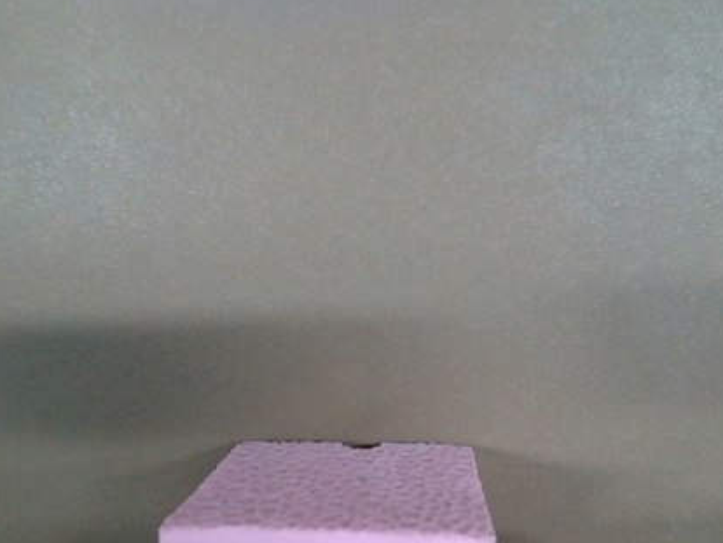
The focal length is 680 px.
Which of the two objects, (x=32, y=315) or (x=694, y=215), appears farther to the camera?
(x=32, y=315)

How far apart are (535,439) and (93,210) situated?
128mm

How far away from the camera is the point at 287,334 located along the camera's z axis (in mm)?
174

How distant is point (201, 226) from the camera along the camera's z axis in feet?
0.576

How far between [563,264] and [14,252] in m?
0.143

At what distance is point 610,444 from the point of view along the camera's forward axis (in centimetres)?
16.6

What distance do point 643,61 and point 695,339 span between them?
6.9 centimetres

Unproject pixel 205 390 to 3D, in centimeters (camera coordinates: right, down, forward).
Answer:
(-4.1, 3.1, 17.7)

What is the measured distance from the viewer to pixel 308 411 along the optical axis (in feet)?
0.571

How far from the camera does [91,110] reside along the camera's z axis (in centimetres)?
17.8

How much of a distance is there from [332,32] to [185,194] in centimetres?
5.5

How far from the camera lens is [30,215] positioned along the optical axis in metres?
0.181

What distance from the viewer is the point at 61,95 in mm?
179

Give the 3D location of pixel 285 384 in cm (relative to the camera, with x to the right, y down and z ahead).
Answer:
(-2.0, 2.9, 17.4)

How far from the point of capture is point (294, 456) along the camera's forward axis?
15.4cm

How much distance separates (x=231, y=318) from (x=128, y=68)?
69 mm

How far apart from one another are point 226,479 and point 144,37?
0.368 ft

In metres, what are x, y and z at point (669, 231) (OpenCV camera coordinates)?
(0.075, -0.010, 0.163)

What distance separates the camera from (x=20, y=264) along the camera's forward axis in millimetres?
182
